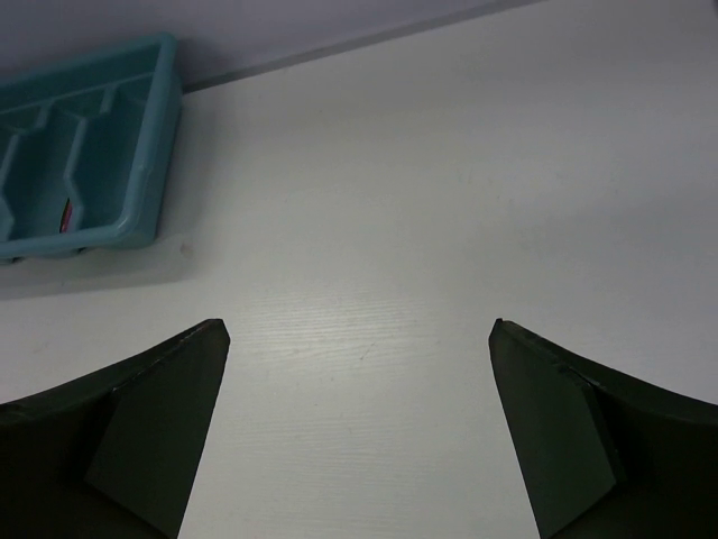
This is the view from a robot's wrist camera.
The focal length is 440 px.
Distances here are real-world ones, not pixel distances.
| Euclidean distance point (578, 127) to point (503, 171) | 0.09 meters. |
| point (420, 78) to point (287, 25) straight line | 0.19 meters. |
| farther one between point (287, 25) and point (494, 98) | Point (287, 25). |
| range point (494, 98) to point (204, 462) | 0.49 meters. |
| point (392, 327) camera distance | 0.43 meters. |
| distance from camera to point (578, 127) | 0.45 meters. |
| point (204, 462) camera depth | 0.44 meters. |
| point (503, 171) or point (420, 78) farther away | Point (420, 78). |
